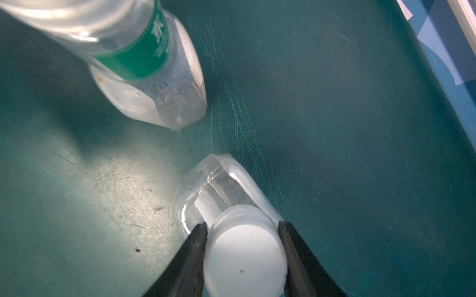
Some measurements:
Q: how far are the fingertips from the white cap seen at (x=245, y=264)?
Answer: The white cap seen at (x=245, y=264) is 0.9 in away.
